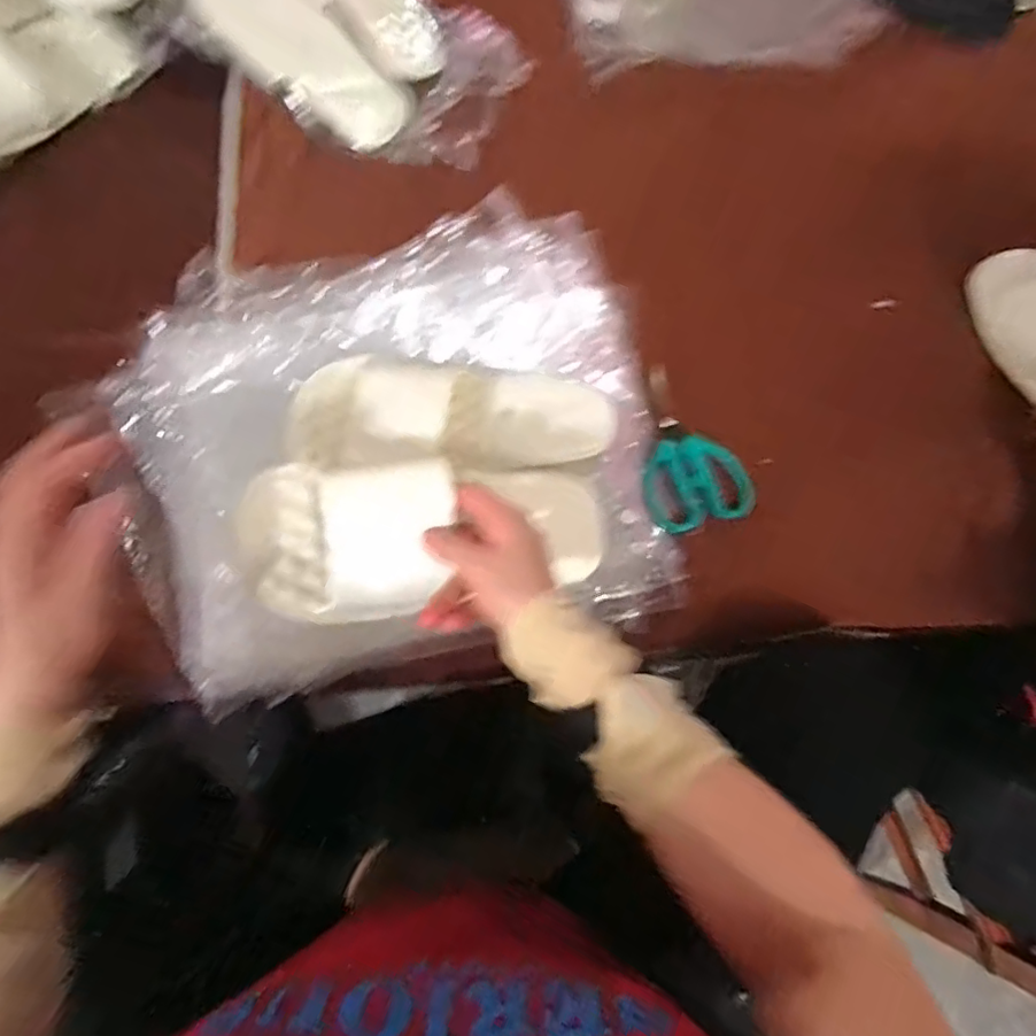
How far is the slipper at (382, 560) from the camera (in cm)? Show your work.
Edges: (240, 546), (605, 535)
Actual size across the line of sight ≈ 26.9 cm
Size in pixels = sqrt((605 - 240)^2 + (546 - 535)^2) = 365 px
Focal length ≈ 670 px
Distance from the camera = focal length * actual size / size in pixels = 670 * 26.9 / 365 = 49.4 cm
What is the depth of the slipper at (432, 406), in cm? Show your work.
Edges: (288, 412), (617, 416)
Actual size across the line of sight ≈ 28.0 cm
Size in pixels = sqrt((617 - 288)^2 + (416 - 412)^2) = 329 px
Distance from the camera = focal length * actual size / size in pixels = 670 * 28.0 / 329 = 57.0 cm
